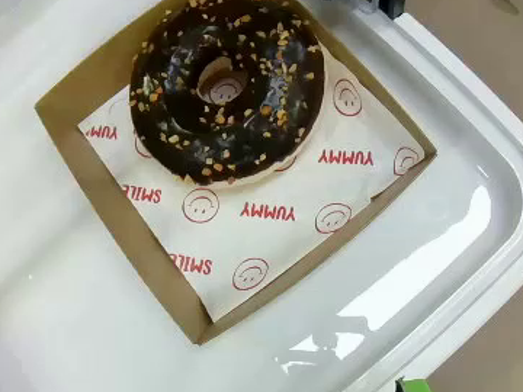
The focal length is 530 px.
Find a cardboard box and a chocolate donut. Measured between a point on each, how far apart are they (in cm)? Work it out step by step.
Cardboard box: pixel (103, 73), depth ~ 24.9 cm
Chocolate donut: pixel (228, 70), depth ~ 23.5 cm
Difference in the image plane ~ 6.3 cm
Depth difference = 24.9 - 23.5 = 1.4 cm
Straight-line distance = sqrt(difference in the image plane**2 + depth difference**2) = sqrt(6.3**2 + 1.4**2) = 6.5 cm
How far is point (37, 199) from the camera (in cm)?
26.7
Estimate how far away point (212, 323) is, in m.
0.236
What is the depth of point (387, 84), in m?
0.242
